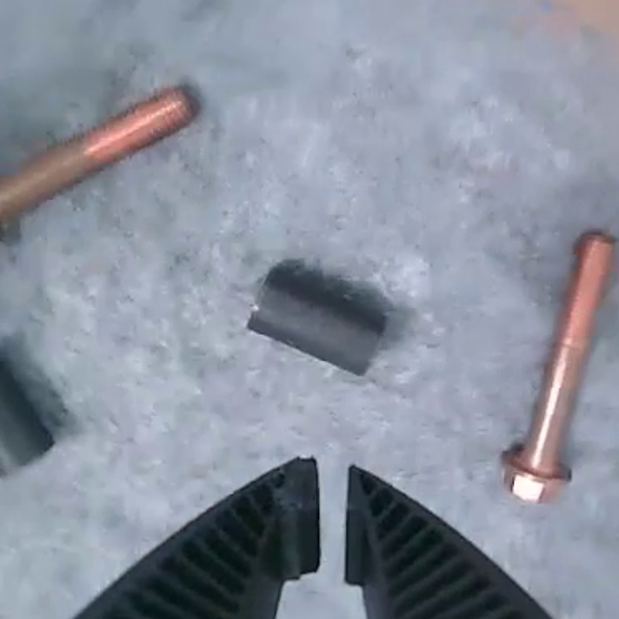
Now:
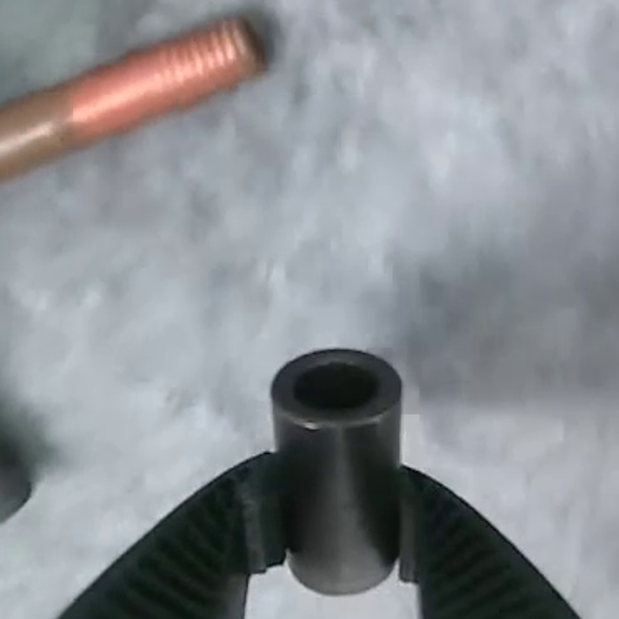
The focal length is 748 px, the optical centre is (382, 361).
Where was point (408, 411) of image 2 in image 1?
[315, 352]
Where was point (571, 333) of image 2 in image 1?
[412, 276]
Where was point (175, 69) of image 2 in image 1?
[144, 119]
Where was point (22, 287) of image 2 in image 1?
[49, 282]
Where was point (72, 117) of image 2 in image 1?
[84, 153]
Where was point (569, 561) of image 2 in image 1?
[457, 474]
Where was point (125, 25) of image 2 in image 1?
[111, 104]
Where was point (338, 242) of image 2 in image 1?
[250, 226]
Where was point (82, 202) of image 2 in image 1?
[88, 216]
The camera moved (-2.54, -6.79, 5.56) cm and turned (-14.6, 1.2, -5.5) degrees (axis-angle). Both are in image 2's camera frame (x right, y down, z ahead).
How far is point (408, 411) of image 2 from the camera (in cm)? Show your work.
Same point in image 1: (315, 352)
Lens distortion: small
With the camera's turn undone = (315, 352) rotated by (14.6, -1.2, 5.5) degrees = (307, 149)
Disparity in y = 149 - 411 = -262 px
Pixels from centre = 149 - 361 = -212 px
Depth = (focal length * move down - pixels from centre * move ahead) / disparity = (748 * (-6.79) - (-212) * 5.56) / (-262) = (-5078.92 - (-1178.72)) / (-262) = -3900.2 / (-262) = 14.9 cm
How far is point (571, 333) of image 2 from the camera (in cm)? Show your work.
Same point in image 1: (412, 276)
Lens distortion: small
With the camera's turn undone = (412, 276) rotated by (14.6, -1.2, 5.5) degrees = (416, 76)
Disparity in y = 76 - 333 = -257 px
Pixels from centre = 76 - 361 = -285 px
Depth = (focal length * move down - pixels from centre * move ahead) / disparity = (748 * (-6.79) - (-285) * 5.56) / (-257) = (-5078.92 - (-1584.6)) / (-257) = -3494.32 / (-257) = 13.6 cm
